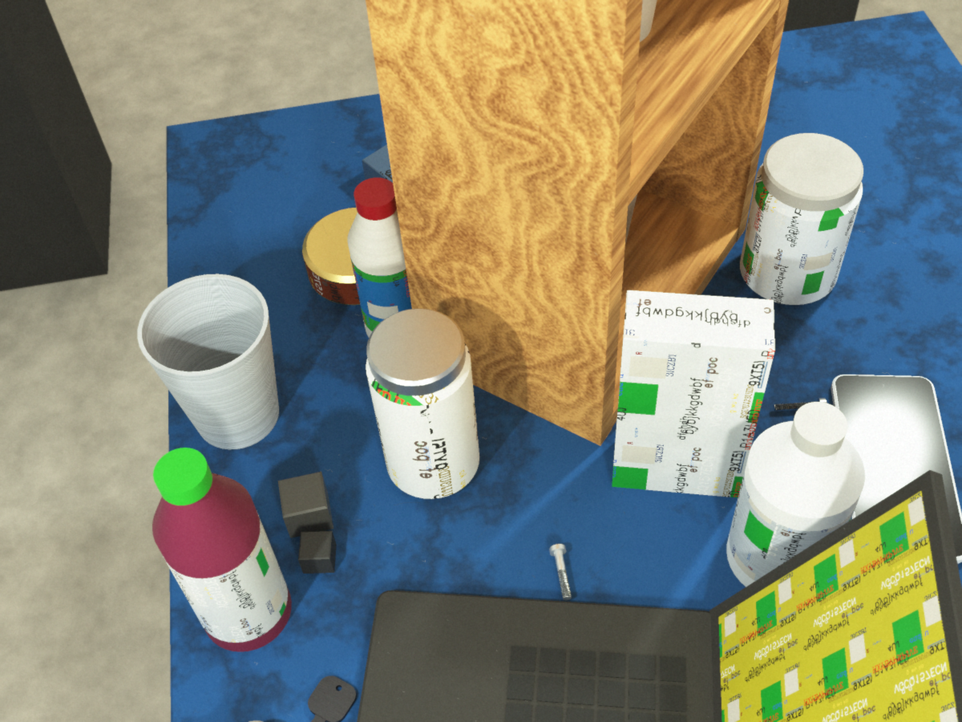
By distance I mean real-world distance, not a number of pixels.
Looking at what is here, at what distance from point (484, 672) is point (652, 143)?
0.346 metres

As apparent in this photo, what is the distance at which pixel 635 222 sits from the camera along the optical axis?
3.145 feet

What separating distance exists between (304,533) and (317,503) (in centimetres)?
2.2

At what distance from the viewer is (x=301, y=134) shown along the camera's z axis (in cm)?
107.4

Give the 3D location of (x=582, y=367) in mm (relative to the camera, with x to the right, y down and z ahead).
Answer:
(69, 4, 785)

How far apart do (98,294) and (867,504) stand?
1.611 metres

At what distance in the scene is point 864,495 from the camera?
80.0 cm

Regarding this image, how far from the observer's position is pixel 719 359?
692mm

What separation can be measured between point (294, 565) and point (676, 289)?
1.201ft

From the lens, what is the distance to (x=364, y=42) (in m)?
2.481

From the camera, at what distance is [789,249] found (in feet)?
2.834

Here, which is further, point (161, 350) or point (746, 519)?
point (161, 350)

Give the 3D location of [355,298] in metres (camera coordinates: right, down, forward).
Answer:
(-0.102, -0.051, 0.929)

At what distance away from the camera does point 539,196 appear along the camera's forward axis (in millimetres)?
682

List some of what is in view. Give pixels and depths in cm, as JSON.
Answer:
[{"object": "jar", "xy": [801, 218], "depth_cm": 83.8}]

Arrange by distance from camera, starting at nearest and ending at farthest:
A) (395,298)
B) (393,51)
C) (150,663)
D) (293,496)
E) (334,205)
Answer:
(393,51) → (293,496) → (395,298) → (334,205) → (150,663)

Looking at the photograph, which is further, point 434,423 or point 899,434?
point 899,434

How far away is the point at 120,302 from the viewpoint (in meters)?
2.055
